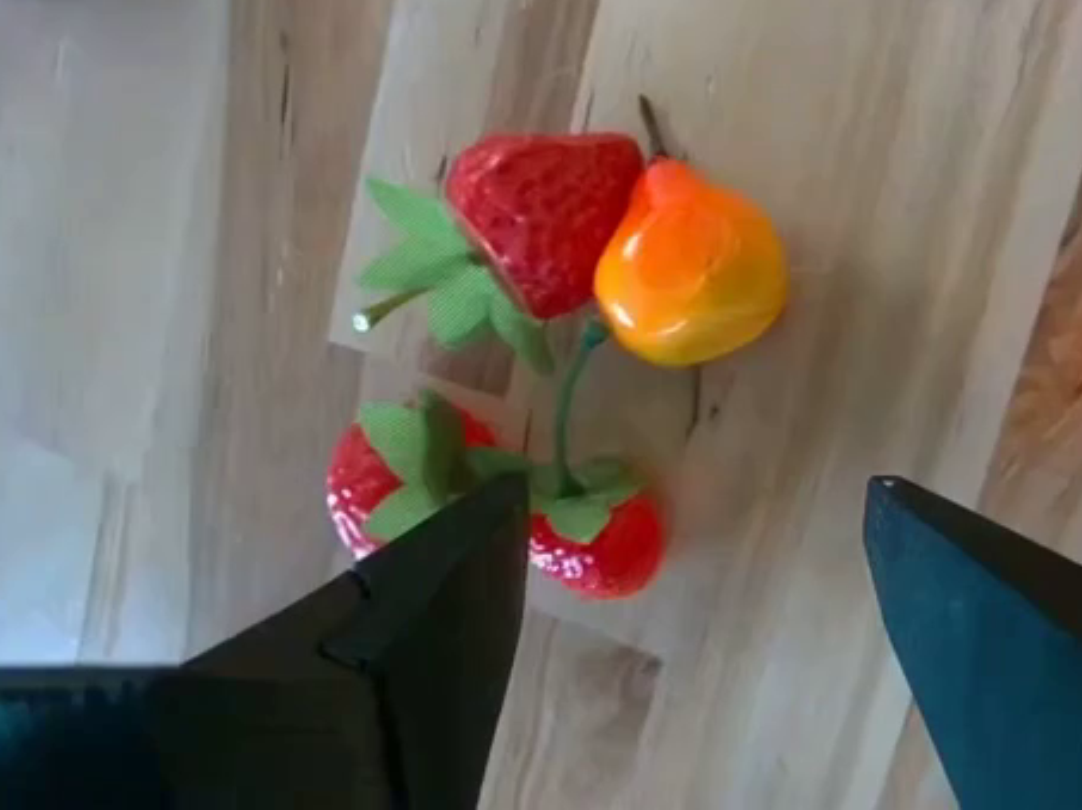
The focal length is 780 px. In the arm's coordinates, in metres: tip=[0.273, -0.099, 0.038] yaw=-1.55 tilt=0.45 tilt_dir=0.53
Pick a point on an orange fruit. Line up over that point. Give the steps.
Orange fruit: pixel (689, 278)
Where the gripper would land: (722, 497)
Gap right in the image ≈ -0.001 m
Gap up in the image ≈ 0.034 m
Image right, in the arm's axes = (cos(yaw), sin(yaw)) = (cos(-1.55), sin(-1.55)) = (0.021, -1.000)
Image up, in the arm's axes = (-sin(yaw), cos(yaw)) = (1.000, 0.021)
Move = gap right × image right + gap up × image up = -0.001 × (0.021, -1.000) + 0.034 × (1.000, 0.021) = (0.034, 0.002) m
New position = tip + move = (0.273, -0.099) + (0.034, 0.002) = (0.307, -0.097) m
Distance to move = √(0.034² + 0.002²) = 0.034 m
Lined up before the move (within 0.02 m)? 0.034 ≥ 0.02, so no
